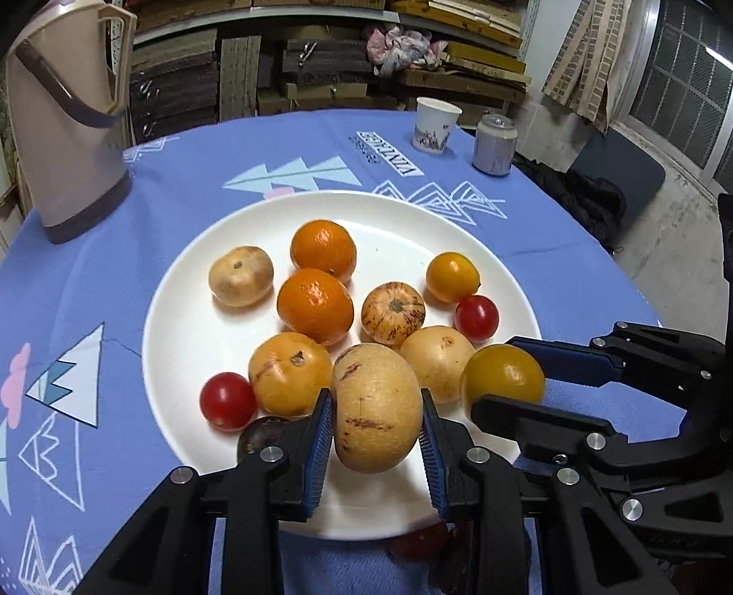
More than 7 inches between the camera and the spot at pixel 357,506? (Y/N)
N.
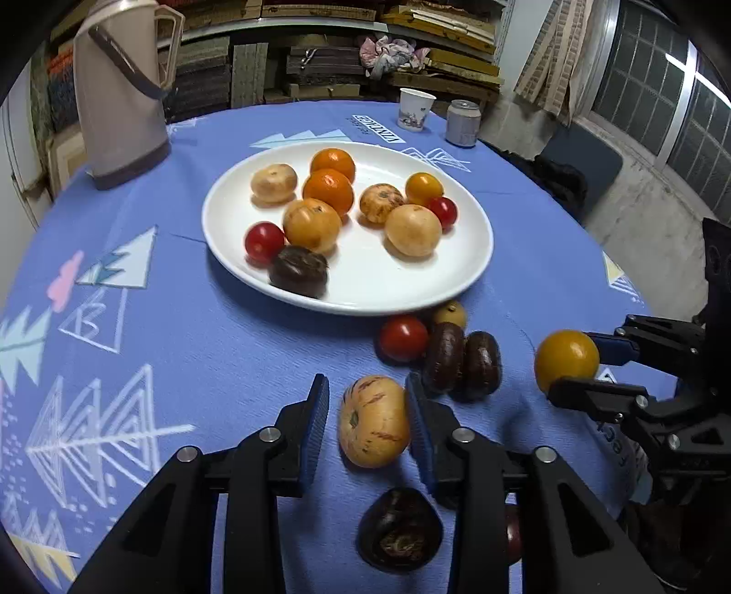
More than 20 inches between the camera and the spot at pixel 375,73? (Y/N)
Y.
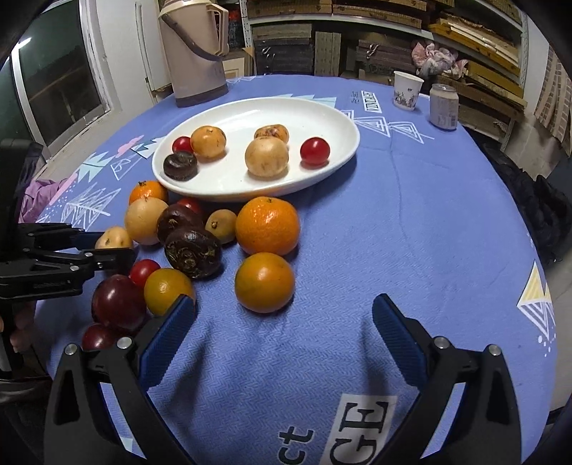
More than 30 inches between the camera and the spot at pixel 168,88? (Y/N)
Y.
